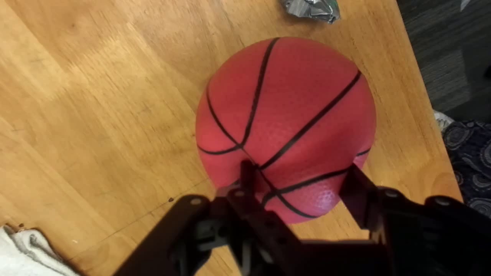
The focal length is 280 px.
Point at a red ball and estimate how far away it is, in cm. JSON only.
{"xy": [285, 115], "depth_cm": 14.0}
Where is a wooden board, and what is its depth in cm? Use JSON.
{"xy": [109, 62], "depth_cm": 25.9}
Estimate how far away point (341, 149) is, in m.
0.146
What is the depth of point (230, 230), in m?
0.117
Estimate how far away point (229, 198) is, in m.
0.121
